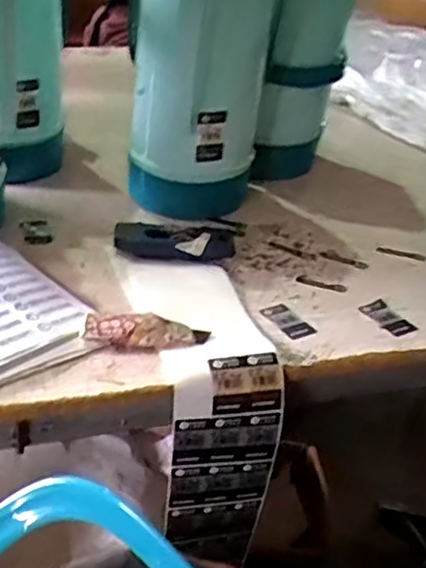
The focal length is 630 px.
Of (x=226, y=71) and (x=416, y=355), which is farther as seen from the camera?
(x=226, y=71)

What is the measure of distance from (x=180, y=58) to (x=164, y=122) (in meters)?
0.075

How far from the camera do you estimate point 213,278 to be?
0.690 meters

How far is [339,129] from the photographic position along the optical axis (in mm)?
1181

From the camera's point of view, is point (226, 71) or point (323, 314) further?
point (226, 71)

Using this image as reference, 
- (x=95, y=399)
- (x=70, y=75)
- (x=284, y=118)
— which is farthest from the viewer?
(x=70, y=75)

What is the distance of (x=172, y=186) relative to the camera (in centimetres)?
81.6

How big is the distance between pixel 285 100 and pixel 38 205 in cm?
35.1

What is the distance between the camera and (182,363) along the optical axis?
569mm

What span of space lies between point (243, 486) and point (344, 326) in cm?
18.9

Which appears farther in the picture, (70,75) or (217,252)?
(70,75)

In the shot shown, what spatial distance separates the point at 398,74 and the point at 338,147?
5.97 inches

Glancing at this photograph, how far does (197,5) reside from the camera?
673 millimetres

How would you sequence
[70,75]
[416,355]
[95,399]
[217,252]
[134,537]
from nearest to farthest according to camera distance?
[134,537]
[95,399]
[416,355]
[217,252]
[70,75]

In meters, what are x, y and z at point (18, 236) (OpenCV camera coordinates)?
(-0.234, -0.056, 0.745)

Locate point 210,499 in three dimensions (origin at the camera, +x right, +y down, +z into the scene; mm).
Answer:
(-1, 217, 610)

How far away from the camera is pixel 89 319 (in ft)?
1.880

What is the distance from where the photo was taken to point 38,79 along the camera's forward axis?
0.817m

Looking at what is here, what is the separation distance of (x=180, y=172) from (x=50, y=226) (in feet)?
0.558

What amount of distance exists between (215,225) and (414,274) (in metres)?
0.237

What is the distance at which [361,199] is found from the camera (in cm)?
90.4

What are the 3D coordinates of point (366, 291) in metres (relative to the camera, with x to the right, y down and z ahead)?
(0.162, 0.014, 0.718)

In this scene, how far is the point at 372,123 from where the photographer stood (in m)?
1.166
